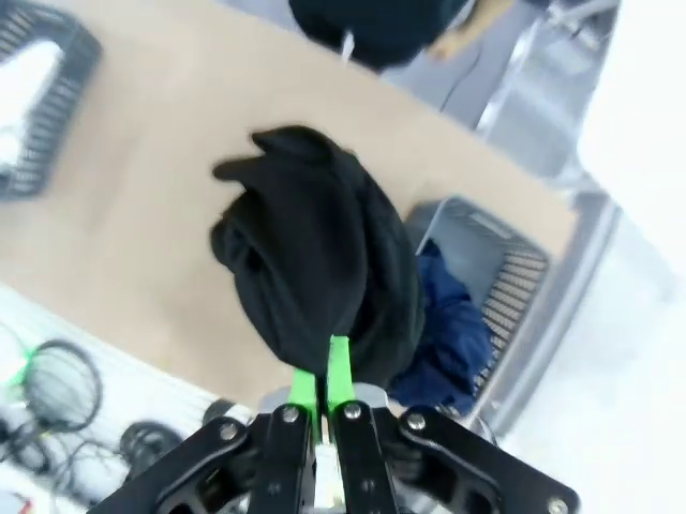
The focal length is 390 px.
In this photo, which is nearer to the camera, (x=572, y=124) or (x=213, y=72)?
(x=213, y=72)

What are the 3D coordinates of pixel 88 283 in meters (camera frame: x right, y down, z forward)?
(-0.432, 0.025, 0.565)

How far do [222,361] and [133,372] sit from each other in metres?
0.288

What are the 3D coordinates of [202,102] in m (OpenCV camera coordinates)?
(-0.218, -0.257, 0.539)

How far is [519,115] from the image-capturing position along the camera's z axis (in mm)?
1505

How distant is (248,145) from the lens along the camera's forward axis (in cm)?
56.4

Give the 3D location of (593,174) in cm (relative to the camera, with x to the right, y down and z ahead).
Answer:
(51.7, -19.5, 67.3)

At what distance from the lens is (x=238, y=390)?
642 mm

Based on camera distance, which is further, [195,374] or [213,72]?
[195,374]

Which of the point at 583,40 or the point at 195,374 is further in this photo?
the point at 583,40

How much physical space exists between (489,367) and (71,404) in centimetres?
90.9

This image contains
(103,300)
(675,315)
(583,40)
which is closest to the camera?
(103,300)

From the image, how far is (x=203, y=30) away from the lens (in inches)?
20.18

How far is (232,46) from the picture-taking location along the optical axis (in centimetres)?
52.7

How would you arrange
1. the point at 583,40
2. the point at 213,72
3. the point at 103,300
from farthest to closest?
the point at 583,40 > the point at 103,300 > the point at 213,72

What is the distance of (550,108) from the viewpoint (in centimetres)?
145.8

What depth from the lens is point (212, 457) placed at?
89mm

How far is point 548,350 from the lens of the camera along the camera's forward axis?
68.28 inches

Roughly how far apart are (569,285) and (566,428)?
71.0 centimetres

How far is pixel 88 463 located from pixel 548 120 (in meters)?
2.107

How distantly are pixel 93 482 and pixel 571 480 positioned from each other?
172.3cm

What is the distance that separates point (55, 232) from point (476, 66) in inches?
63.78

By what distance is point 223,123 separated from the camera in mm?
553
